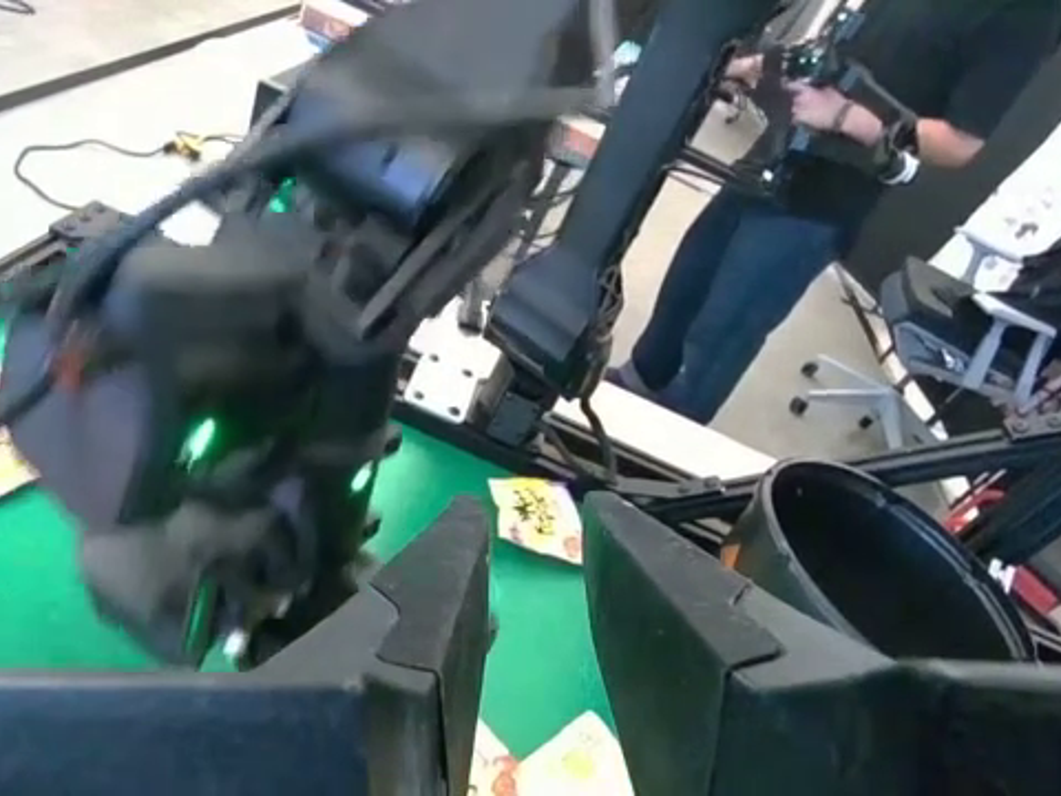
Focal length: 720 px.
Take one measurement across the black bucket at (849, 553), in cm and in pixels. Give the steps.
True span ≈ 18.6 cm
Opposite edges: (754, 496), (1031, 658)
Span in the image = √((1031 − 754)² + (658 − 496)²) = 321 px
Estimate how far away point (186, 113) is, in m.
2.778
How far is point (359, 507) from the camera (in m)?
0.271
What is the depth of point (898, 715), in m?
0.039
